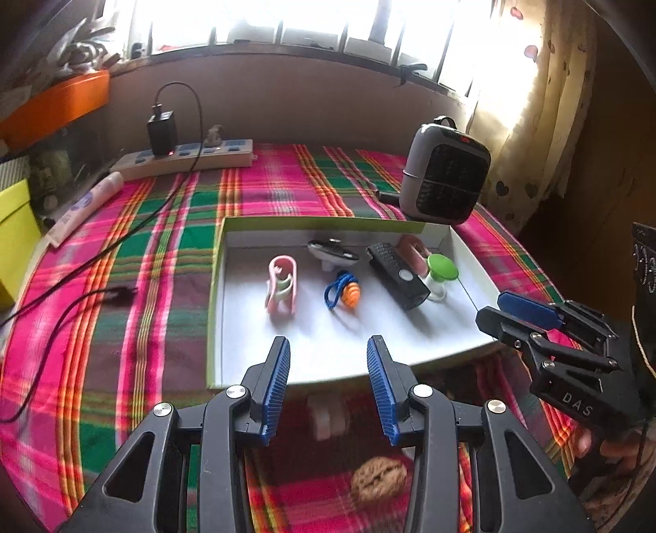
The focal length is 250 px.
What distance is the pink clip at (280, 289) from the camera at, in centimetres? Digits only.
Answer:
18.6
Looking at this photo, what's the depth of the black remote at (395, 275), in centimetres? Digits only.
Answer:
20.6
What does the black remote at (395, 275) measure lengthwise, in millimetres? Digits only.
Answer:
69
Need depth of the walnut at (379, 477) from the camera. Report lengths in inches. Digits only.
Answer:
3.9
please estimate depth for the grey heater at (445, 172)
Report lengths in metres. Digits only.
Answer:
0.267
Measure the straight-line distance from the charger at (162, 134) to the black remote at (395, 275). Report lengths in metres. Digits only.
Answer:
0.385
